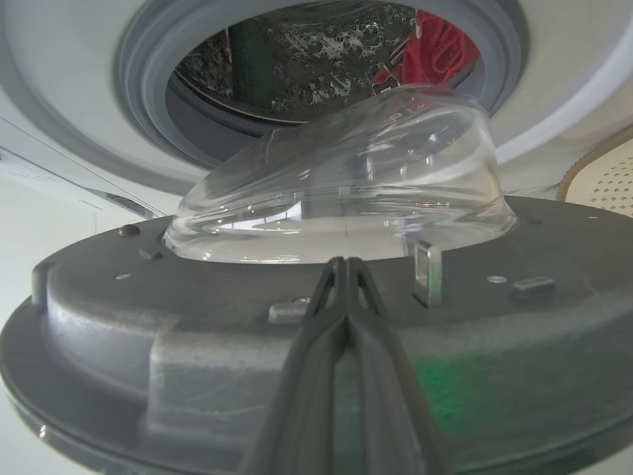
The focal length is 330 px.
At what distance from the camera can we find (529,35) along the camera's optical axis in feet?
0.622

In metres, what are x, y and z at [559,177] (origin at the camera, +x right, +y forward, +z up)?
(0.295, 0.373, 0.074)

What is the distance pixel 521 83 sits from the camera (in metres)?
0.233

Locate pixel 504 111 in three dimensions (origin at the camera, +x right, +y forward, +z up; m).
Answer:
(0.160, 0.269, 0.108)

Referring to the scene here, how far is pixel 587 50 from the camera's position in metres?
0.198

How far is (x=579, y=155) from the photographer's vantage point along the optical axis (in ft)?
1.035

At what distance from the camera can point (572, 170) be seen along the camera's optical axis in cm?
34.6

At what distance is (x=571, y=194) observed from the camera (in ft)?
1.189

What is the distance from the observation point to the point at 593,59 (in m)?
0.205

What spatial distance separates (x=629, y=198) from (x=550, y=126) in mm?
163

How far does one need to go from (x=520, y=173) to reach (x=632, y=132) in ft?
0.358

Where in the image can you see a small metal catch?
(427, 272)

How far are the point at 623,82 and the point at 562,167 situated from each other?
153mm

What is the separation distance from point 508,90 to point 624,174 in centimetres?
19.3

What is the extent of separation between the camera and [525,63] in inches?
8.41
